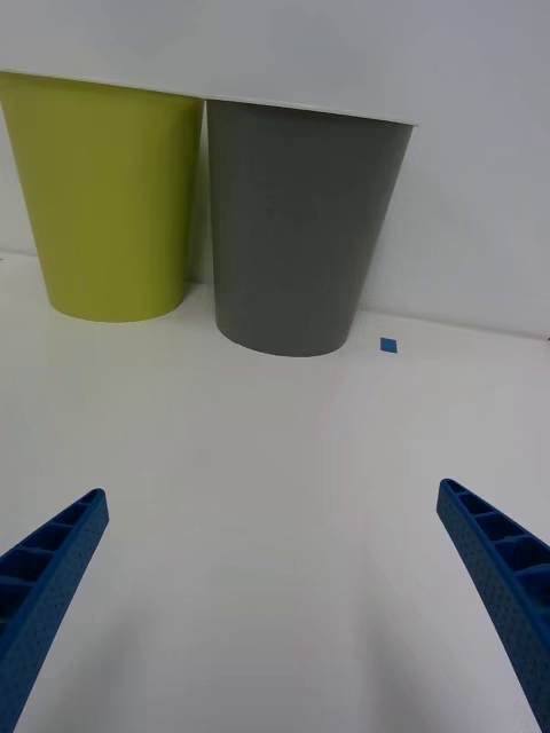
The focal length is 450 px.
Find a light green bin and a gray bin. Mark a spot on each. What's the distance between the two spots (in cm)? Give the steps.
Light green bin: at (114, 195), depth ≈ 44.0 cm
Gray bin: at (297, 229), depth ≈ 40.2 cm
Gap across the image ≈ 18.4 cm
Depth gap = 44.0 - 40.2 = 3.8 cm
Total distance = sqrt(gap across the image^2 + depth gap^2) = sqrt(18.4^2 + 3.8^2) = 18.8 cm
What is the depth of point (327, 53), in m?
0.473
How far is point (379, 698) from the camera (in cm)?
19.4
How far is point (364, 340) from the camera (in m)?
0.529
